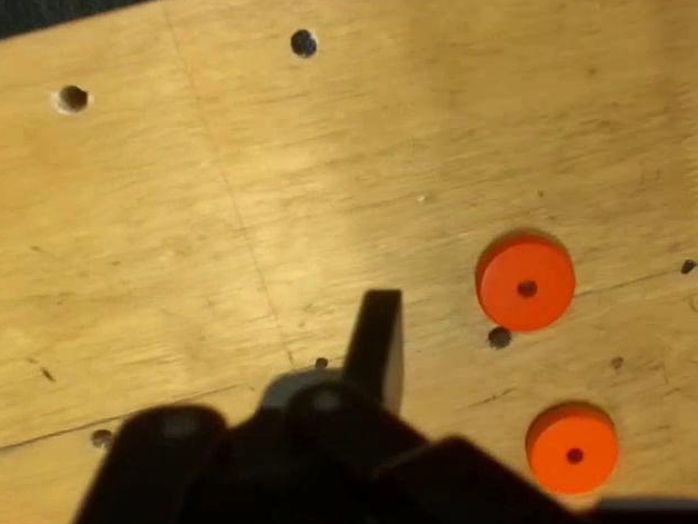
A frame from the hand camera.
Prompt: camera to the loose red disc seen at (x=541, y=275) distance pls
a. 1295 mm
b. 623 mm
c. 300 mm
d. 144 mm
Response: c

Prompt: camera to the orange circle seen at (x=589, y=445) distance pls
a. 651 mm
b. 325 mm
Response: b

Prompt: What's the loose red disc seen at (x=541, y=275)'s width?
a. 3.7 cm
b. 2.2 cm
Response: a

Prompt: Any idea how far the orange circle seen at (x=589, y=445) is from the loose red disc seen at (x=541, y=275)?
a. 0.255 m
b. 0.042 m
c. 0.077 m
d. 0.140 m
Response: c

